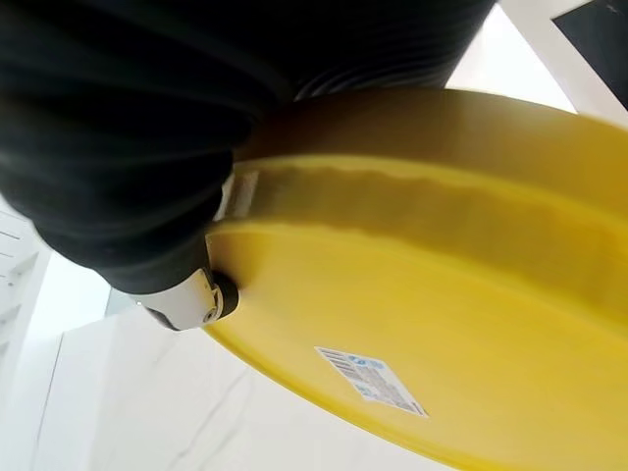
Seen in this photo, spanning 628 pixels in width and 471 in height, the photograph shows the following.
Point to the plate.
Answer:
[442,314]

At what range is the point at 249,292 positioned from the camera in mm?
128

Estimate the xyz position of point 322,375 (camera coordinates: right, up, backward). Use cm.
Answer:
(1.5, -7.4, -18.5)

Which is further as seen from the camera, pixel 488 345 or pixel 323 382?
pixel 323 382

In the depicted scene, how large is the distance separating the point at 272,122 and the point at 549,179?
0.189 ft

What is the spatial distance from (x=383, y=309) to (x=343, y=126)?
0.057 meters

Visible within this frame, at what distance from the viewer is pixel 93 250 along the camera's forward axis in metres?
0.063

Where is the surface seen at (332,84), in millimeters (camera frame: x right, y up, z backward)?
(8, 38, -71)

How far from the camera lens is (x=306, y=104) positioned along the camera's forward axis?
7.4 centimetres

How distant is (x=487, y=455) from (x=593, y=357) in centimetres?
14.6

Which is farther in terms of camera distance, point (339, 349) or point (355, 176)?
point (339, 349)

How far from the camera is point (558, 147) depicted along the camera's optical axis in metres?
0.049

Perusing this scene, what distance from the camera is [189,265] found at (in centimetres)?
7.8

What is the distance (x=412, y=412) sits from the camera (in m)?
0.171

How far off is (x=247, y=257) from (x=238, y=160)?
3.7 centimetres

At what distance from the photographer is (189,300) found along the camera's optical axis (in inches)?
3.69

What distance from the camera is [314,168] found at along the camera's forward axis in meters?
0.064

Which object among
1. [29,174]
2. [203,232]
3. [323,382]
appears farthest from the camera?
[323,382]
